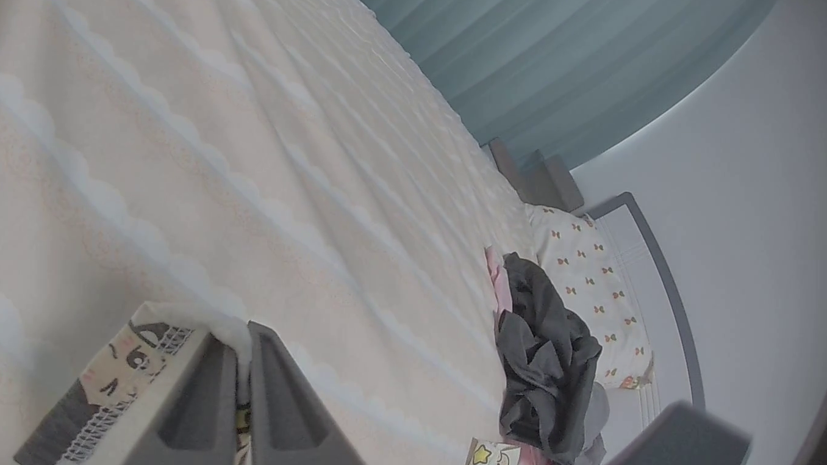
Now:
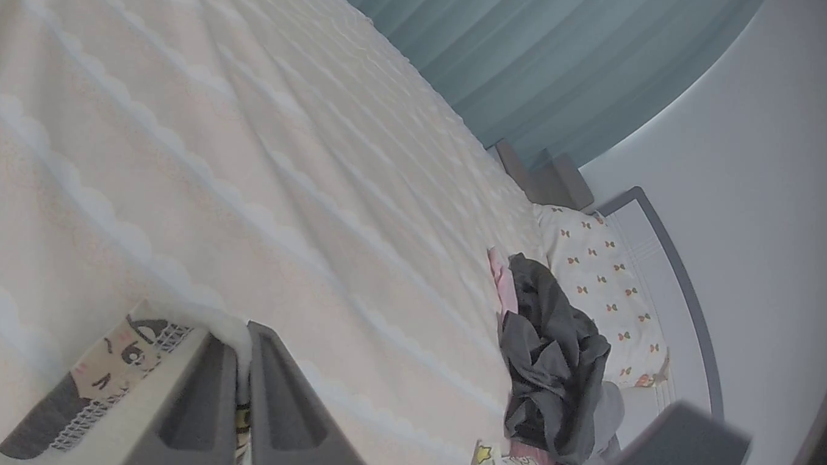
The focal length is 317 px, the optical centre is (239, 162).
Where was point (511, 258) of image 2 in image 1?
[506, 257]
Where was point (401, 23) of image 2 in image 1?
[402, 19]
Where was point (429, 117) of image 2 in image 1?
[429, 114]
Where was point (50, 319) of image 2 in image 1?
[59, 329]
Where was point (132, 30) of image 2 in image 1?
[141, 10]
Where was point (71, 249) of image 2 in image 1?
[80, 249]
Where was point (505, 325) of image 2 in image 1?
[501, 324]
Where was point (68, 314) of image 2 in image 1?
[78, 323]
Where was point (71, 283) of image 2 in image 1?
[81, 288]
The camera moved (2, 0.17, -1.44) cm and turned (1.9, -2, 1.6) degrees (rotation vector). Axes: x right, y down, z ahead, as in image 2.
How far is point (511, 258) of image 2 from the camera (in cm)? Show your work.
Same point in image 1: (506, 257)
Lens distortion: too large to triangulate
Depth by eye ≈ 51.5 cm
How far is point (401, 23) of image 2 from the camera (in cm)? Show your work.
Same point in image 1: (402, 19)
Lens distortion: too large to triangulate
Depth by eye ≈ 105.5 cm
